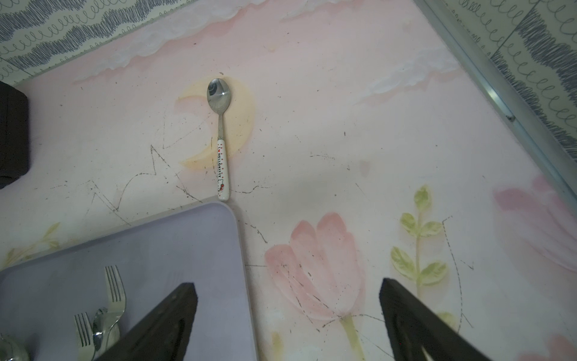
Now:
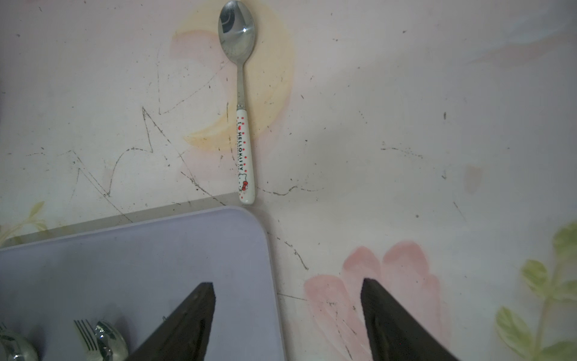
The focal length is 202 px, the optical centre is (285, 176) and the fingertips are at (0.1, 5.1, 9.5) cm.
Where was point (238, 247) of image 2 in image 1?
[216, 233]
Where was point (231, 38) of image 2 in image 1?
[214, 98]
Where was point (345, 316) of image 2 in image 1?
[294, 273]
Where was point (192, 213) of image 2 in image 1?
[182, 210]
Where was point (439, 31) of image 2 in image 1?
[336, 88]
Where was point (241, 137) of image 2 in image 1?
[220, 156]
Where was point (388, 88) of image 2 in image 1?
[311, 121]
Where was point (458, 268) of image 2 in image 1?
[364, 225]
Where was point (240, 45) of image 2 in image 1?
[220, 102]
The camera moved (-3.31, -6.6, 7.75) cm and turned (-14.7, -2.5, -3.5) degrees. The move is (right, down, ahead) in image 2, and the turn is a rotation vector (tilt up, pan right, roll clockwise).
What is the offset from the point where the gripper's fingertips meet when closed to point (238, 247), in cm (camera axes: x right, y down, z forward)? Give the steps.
Same point in image 1: (216, 233)
Lens distortion: small
Without the rotation = (216, 233) rotated by (14.7, 2.5, 3.5) degrees = (226, 176)
Shift in y = 176 − 247 = -71 px
Pixels from centre = 176 − 176 = 0 px
Depth = (focal length × move down − pixels from centre × move ahead) ÷ shift = (202 × (-6.6) − 0 × 7.75) ÷ (-71) = (-1333.2 − 0) ÷ (-71) = -1333.2 ÷ (-71) = 18.8 cm
Right of the camera ≈ -4.4 cm
Down from the camera ≈ 6.1 cm
Offset = (right, down, depth) − fingertips = (-4.4, 6.1, 18.8) − (0.1, 5.1, 9.5) = (-4.5, 1.0, 9.3) cm
Between the fingers? no
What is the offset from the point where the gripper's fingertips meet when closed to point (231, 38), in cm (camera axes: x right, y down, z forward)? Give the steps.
Same point in image 1: (214, 98)
Lens distortion: small, but non-square pixels can throw off triangulation
Depth ≈ 18.2 cm
Right of the camera ≈ -4.9 cm
Down from the camera ≈ -11.6 cm
Offset = (right, down, depth) − fingertips = (-4.9, -11.6, 18.2) − (0.1, 5.1, 9.5) = (-5.0, -16.7, 8.7) cm
Between the fingers? no
